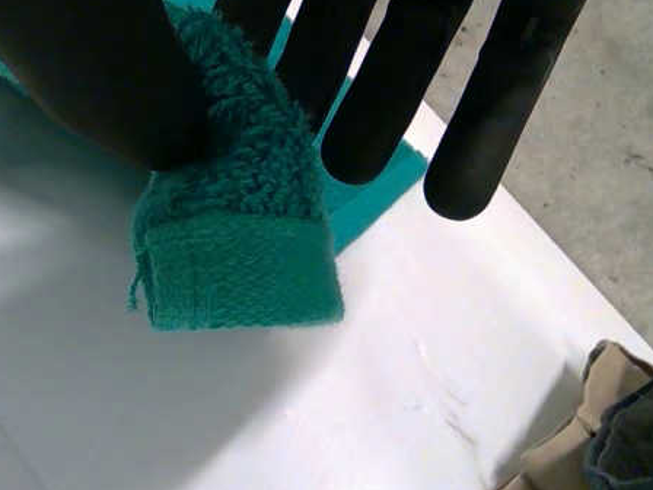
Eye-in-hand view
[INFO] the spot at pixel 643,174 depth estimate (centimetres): 55
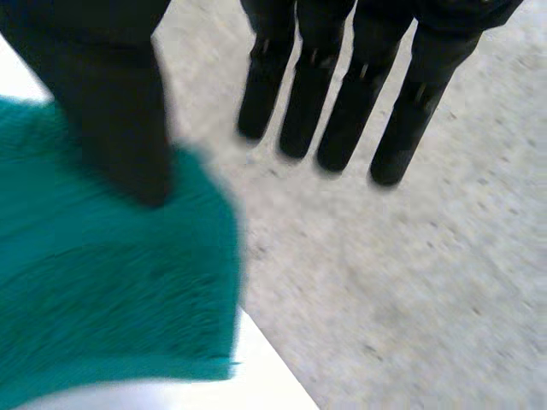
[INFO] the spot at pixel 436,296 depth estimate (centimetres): 44
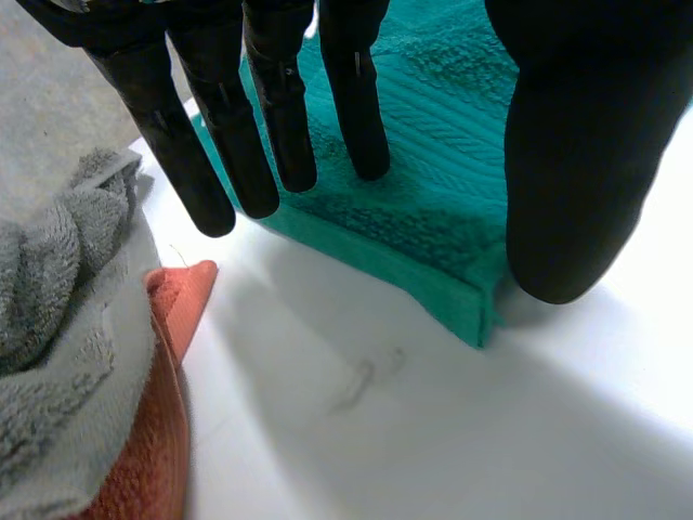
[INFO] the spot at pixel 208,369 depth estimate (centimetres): 16
